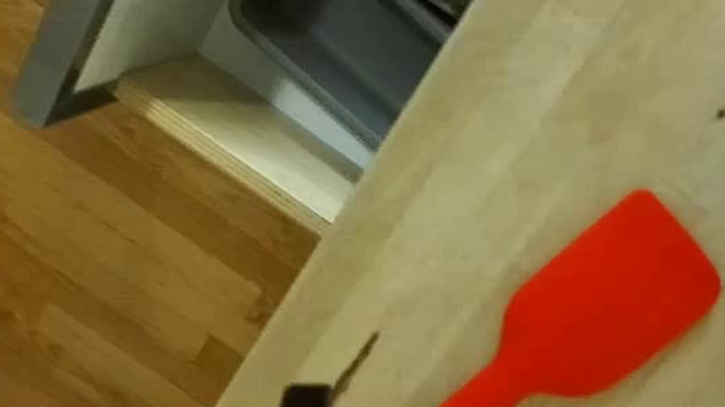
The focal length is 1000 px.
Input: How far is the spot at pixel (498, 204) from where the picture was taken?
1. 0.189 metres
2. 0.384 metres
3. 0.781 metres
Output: 2.
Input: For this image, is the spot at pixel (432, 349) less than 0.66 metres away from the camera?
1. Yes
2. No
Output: 1.
